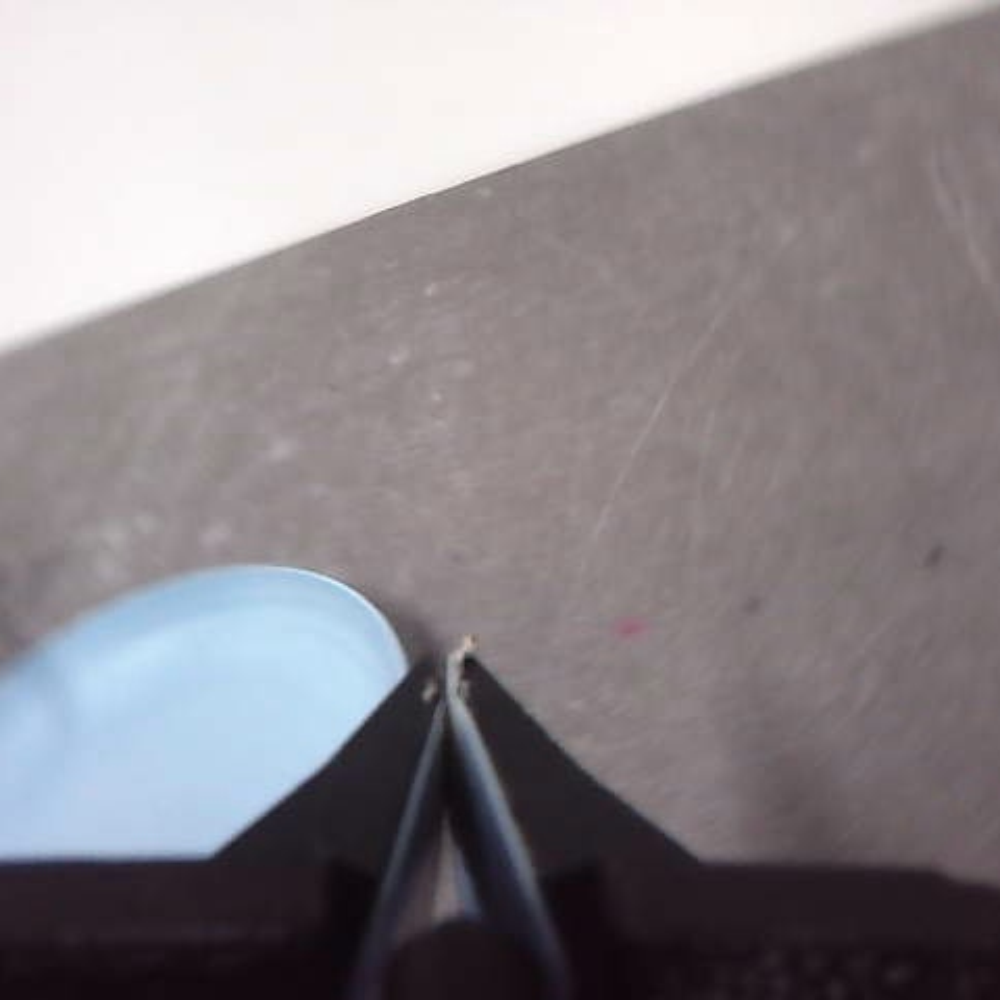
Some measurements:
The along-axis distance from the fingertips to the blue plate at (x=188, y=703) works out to 17.6 centimeters.
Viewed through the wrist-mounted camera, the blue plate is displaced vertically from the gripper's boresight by 12.1 centimeters down.
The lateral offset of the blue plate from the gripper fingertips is 9.4 centimeters to the left.
